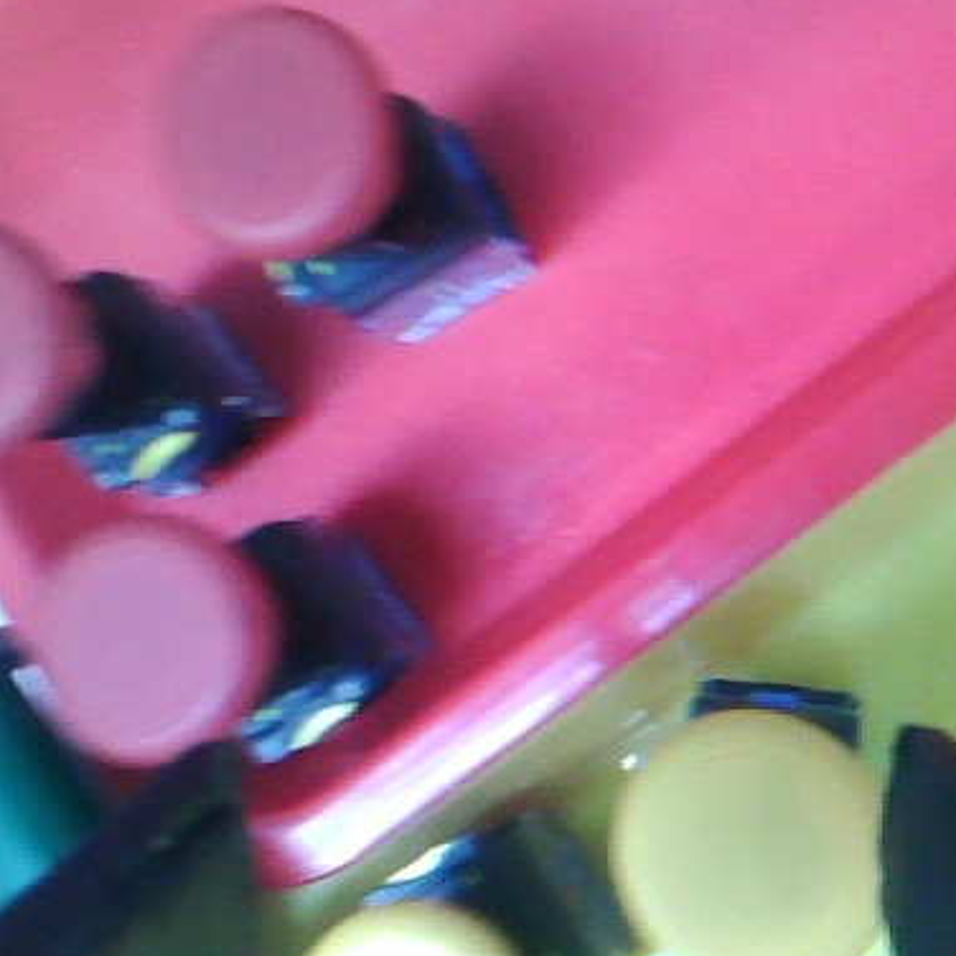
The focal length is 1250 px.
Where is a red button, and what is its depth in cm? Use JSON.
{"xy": [280, 125], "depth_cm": 19.2}
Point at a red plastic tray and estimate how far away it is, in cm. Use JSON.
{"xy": [830, 161], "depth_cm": 24.9}
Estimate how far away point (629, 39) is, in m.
0.26
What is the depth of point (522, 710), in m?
0.23
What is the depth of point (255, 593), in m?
0.19
